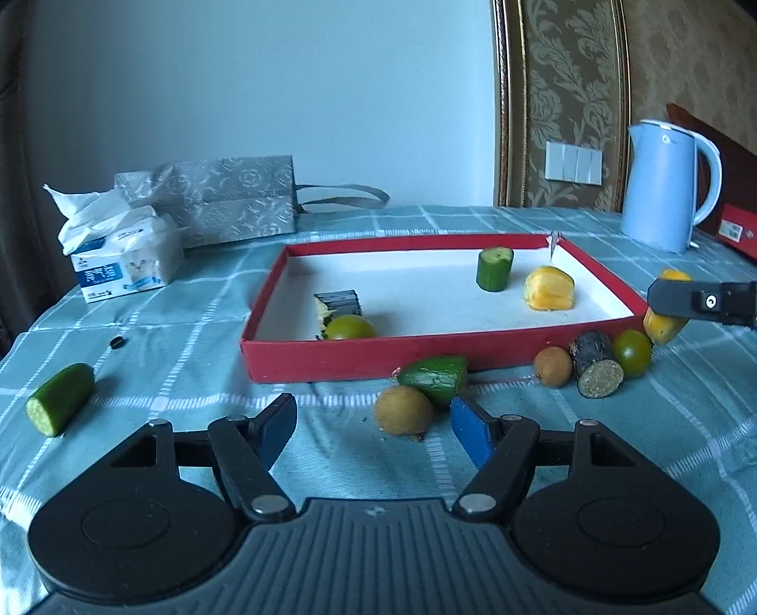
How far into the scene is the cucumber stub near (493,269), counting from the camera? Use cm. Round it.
31 cm
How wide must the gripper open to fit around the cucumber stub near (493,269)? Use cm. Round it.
3 cm
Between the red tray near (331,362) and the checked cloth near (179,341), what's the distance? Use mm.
150 mm
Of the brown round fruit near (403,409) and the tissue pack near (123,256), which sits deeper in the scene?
The tissue pack
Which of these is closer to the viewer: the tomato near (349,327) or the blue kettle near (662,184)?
The tomato
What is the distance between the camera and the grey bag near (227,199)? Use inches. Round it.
18 in
